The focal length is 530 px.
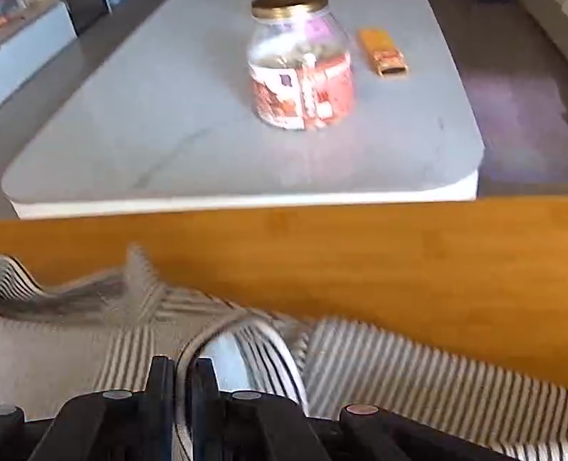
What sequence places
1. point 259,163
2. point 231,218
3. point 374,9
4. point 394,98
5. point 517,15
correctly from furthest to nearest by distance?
1. point 517,15
2. point 374,9
3. point 394,98
4. point 259,163
5. point 231,218

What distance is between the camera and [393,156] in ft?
1.77

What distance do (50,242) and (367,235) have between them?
19.4cm

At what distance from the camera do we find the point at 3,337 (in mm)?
208

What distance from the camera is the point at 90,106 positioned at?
759mm

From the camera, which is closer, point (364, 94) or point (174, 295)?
point (174, 295)

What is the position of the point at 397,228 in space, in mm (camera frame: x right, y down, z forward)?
(61, -1, 279)

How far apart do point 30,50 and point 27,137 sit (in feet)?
2.29

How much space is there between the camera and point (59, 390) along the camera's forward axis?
17.5cm

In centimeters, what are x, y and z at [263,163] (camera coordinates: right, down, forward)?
(-2.1, -7.0, 56.2)

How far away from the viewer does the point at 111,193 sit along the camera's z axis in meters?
0.56

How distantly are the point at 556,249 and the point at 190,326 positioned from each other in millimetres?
189

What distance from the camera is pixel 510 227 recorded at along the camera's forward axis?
0.876 feet

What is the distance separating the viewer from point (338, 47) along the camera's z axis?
0.57m

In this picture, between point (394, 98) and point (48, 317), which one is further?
point (394, 98)

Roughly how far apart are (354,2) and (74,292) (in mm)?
880

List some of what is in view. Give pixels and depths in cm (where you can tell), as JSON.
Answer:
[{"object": "striped shirt", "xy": [492, 437]}, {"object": "glass jar", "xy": [302, 69]}, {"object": "white coffee table", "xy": [243, 133], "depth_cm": 61.8}]

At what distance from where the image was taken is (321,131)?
0.59 meters
